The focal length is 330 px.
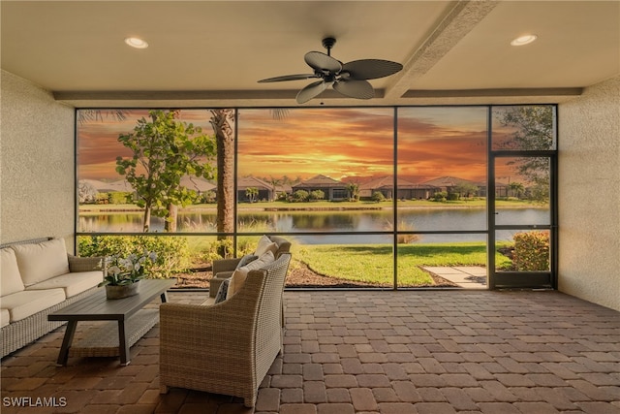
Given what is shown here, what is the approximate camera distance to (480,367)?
2.72m

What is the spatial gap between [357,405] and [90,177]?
5.19 m

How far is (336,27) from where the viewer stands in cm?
291

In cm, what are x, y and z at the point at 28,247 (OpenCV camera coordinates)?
(-322, 47, 382)

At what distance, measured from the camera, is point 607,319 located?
3.80 meters

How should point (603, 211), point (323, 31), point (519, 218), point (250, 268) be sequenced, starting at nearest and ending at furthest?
1. point (250, 268)
2. point (323, 31)
3. point (603, 211)
4. point (519, 218)

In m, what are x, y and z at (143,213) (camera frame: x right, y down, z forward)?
(-2.65, 0.11, 5.33)

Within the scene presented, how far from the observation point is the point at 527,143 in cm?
511

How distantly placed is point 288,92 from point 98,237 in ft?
12.1

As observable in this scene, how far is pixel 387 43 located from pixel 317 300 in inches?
126

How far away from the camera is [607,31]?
301 centimetres

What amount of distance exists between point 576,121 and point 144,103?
612 cm

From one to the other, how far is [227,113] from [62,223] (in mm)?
2880

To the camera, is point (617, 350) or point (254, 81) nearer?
point (617, 350)

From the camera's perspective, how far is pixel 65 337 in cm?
278

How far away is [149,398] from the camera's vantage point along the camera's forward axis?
232 cm

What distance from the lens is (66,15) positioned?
271 centimetres

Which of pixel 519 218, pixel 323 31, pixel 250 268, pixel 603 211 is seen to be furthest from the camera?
pixel 519 218

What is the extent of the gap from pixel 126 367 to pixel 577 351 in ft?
12.9

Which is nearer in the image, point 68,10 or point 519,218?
point 68,10

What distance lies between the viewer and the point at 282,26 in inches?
114

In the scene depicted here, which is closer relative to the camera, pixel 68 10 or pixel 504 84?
pixel 68 10

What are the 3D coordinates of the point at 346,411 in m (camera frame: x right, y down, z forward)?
(0.23, 1.32, 2.16)
